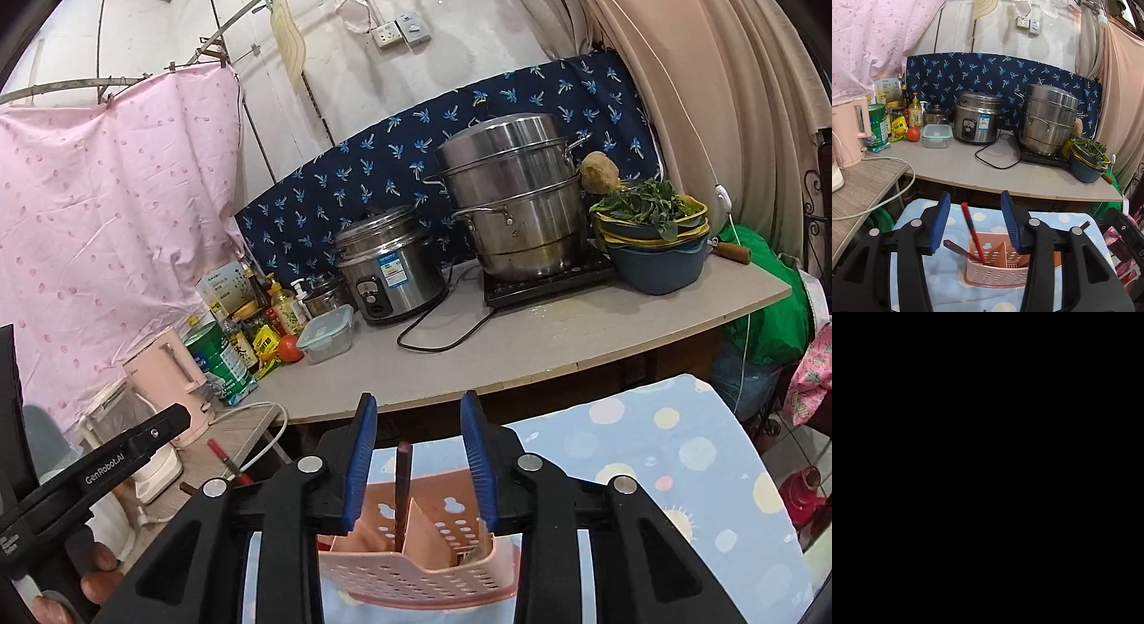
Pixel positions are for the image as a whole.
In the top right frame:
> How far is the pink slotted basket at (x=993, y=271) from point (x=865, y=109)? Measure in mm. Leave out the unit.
588
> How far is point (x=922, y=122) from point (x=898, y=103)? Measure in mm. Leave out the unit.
221
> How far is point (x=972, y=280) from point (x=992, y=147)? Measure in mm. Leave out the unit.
651
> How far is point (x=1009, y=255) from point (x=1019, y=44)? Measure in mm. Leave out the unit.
1183
